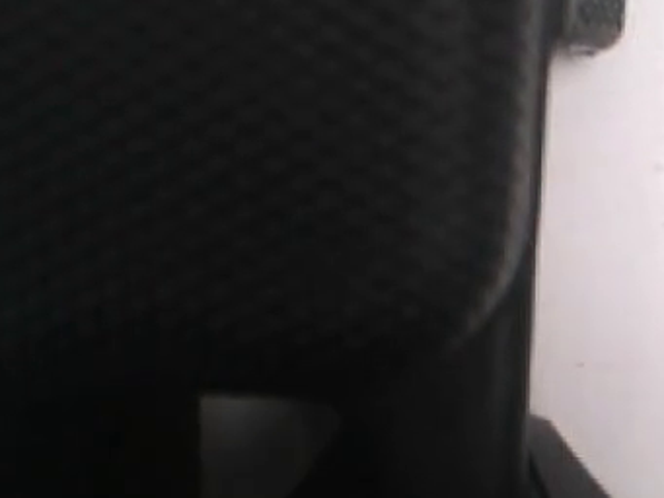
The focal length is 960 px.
Input: Find out if point 178,90 is farther than 100 mm from the camera
Write 1 for yes and 0 for no.
Output: 0
Input: What depth does the camera see point 606,372 at, in millimetres?
Output: 121
Input: Taking depth into account, what's the distance between point 441,8 and point 209,277, in millimetres?
Output: 26
Input: Please report the distance between the lens and point 427,302. [millimetres]
Output: 72
Input: Range to point 441,8, in millimetres?
Output: 70
Input: What distance is point 275,76 from the camera at, in millimetres?
Output: 70
Input: Point 209,277 — depth, in millimetres?
Output: 72
Input: How far from the camera would you say point 429,226 is, in millimetres?
Output: 71
